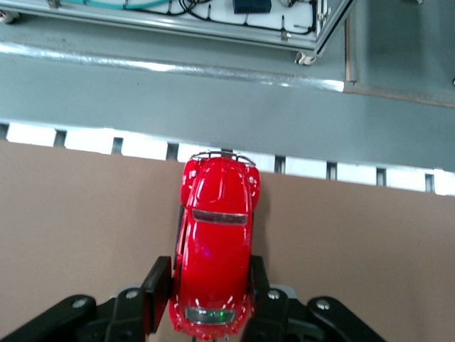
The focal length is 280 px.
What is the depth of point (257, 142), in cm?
98.2
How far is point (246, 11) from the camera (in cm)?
96.1
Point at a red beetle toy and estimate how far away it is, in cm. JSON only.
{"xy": [209, 303], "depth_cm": 13.3}
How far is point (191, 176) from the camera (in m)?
0.153
